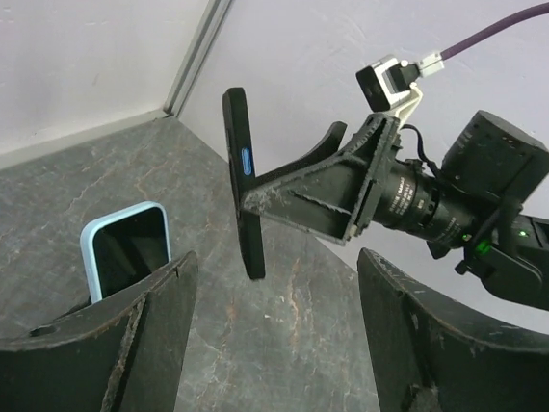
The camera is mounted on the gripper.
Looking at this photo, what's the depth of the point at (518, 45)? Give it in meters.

About 0.517 m.

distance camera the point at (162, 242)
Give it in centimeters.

Around 32.9 cm.

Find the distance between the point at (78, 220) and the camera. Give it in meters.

Roughly 0.482 m.

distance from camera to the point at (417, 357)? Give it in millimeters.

The point at (417, 357) sits about 84 mm away.

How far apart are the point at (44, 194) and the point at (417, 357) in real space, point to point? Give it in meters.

Close to 0.516 m.

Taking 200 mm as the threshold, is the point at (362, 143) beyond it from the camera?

yes

